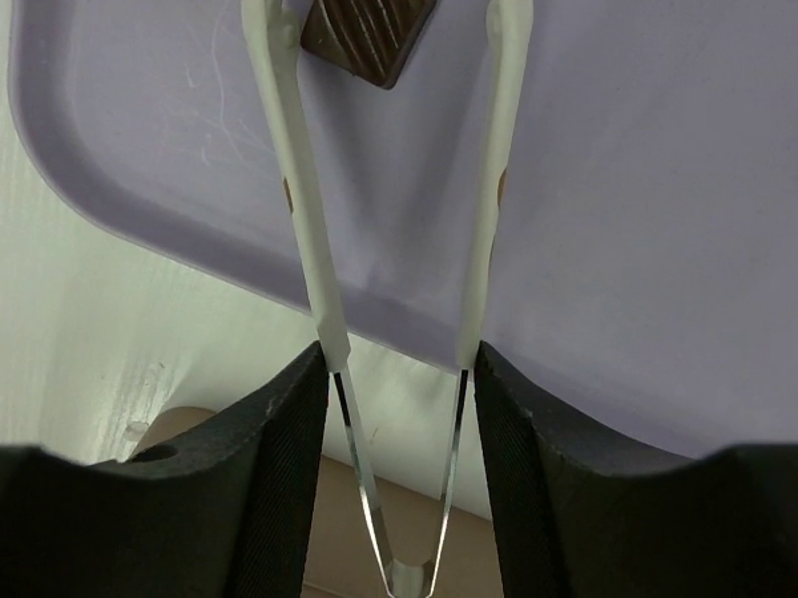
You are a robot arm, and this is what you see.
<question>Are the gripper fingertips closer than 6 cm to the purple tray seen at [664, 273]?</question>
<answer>No</answer>
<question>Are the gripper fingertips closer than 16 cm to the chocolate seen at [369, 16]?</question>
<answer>Yes</answer>
